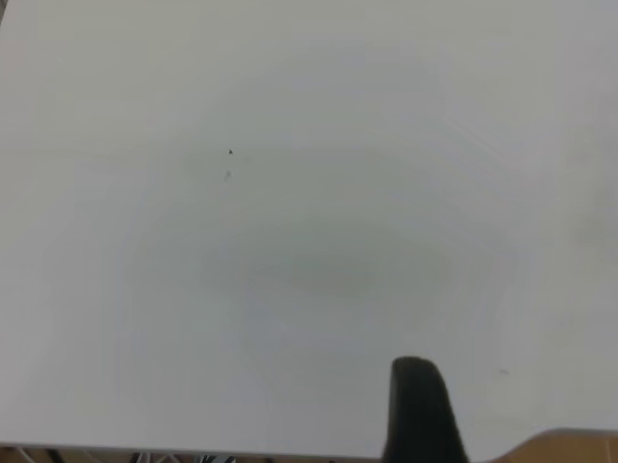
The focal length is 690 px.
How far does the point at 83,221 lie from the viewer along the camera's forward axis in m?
0.55

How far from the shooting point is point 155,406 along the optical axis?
19.01 inches

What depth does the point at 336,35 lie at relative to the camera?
2.029 feet

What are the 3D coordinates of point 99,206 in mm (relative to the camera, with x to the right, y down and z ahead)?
(-165, -20, 550)

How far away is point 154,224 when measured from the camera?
54.3cm

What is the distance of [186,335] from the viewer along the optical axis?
0.50m

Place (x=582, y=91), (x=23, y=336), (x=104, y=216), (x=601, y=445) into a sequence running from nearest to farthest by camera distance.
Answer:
(x=23, y=336), (x=104, y=216), (x=582, y=91), (x=601, y=445)

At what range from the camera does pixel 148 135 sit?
577 mm

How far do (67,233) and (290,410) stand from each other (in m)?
0.22

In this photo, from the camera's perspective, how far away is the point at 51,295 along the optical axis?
519mm

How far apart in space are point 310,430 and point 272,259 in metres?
0.13

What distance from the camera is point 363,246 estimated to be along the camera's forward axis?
0.53m

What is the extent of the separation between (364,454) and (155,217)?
471 millimetres

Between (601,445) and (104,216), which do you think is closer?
(104,216)

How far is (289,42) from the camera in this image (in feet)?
2.02

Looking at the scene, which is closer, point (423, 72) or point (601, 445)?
point (423, 72)

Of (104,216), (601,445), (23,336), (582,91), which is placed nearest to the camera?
(23,336)

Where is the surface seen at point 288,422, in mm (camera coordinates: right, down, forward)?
(-14, 132, 477)

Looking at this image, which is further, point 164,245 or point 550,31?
point 550,31

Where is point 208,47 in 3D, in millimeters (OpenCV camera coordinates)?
(-88, -162, 616)

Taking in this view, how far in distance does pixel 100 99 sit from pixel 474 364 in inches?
14.64

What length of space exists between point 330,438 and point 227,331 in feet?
0.35

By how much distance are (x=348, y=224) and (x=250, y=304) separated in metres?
0.10
